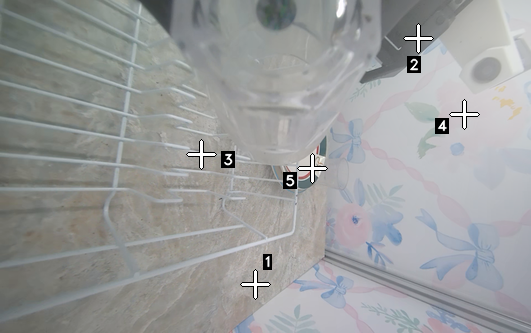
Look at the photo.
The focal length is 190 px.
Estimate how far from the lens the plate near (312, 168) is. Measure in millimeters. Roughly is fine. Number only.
478
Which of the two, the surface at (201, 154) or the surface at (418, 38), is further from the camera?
surface at (201, 154)
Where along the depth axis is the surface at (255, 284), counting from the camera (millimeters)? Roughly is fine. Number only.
395
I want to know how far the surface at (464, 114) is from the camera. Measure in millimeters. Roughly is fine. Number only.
462
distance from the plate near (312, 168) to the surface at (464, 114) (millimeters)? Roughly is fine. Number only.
395
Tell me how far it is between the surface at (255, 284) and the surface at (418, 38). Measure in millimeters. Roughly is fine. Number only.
463
